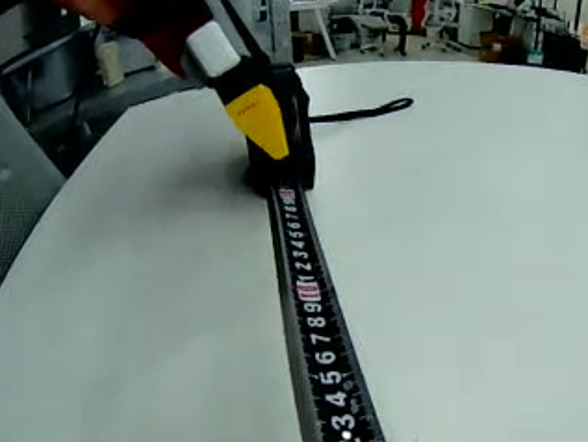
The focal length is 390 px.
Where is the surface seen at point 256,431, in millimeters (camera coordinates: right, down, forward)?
(-18, 82, 139)

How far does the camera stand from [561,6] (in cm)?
405.7

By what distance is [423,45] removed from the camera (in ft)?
15.452

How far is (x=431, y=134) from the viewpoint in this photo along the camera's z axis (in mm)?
355

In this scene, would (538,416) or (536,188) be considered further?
(536,188)

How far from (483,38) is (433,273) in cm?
514.4

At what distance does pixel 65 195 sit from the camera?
36.7 centimetres

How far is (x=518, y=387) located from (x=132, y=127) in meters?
0.542

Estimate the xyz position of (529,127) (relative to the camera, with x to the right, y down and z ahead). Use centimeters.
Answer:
(25.0, -11.5, 36.9)

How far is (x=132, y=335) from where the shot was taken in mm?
192

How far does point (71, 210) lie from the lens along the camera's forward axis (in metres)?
0.334

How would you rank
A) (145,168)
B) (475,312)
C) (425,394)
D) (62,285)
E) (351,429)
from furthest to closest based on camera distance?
(145,168), (62,285), (475,312), (425,394), (351,429)

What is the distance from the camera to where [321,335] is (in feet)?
0.514

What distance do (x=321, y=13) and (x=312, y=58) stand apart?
558mm

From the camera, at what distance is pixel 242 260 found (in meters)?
0.229

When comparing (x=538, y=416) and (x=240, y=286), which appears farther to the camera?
(x=240, y=286)

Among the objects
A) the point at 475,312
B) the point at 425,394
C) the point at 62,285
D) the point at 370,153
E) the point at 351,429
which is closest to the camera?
the point at 351,429

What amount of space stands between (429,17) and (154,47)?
557.5cm

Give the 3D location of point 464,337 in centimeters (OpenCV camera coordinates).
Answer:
(7.7, 5.2, 16.1)

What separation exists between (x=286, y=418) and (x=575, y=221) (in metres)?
0.230

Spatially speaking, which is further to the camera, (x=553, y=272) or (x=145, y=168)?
(x=145, y=168)

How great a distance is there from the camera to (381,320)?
0.177 metres

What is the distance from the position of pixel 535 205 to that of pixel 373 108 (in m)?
0.217
